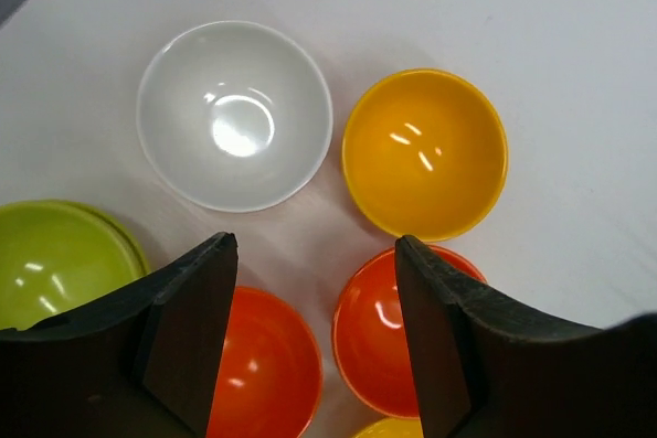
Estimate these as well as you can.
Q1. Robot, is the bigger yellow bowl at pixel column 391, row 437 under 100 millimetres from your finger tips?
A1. no

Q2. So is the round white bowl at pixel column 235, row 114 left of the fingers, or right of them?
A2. left

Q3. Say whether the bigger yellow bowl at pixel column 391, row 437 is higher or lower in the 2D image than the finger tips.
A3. lower

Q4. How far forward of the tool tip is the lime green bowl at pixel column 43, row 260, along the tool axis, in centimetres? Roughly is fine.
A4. 5 centimetres

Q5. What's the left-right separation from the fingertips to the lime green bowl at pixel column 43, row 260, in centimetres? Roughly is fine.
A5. left 16 centimetres

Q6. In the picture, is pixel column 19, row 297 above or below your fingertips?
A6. below

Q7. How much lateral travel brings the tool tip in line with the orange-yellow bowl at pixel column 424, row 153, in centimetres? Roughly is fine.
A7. right 7 centimetres

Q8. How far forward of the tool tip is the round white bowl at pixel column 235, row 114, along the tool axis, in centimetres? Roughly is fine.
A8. 15 centimetres

